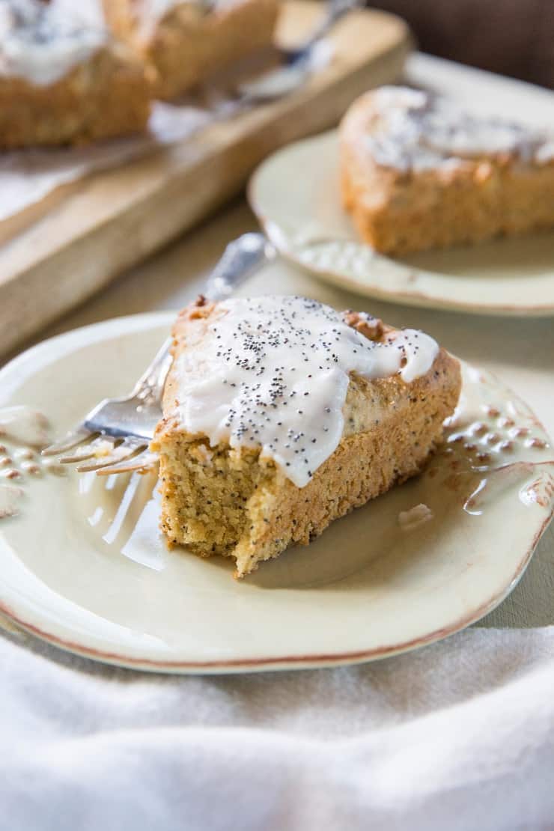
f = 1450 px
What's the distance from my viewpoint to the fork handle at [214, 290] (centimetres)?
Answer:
55.7 centimeters
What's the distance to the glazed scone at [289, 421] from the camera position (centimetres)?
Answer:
42.6 centimeters
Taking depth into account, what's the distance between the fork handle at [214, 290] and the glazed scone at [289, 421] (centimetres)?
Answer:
14.3 centimeters
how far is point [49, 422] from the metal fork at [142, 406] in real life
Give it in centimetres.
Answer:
3.1 centimeters
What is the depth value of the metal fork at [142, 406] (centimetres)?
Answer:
47.8 centimeters
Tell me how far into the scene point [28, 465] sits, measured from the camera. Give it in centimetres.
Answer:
45.3 centimeters
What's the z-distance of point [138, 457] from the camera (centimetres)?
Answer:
46.2 centimeters
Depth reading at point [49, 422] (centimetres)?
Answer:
47.0 centimeters
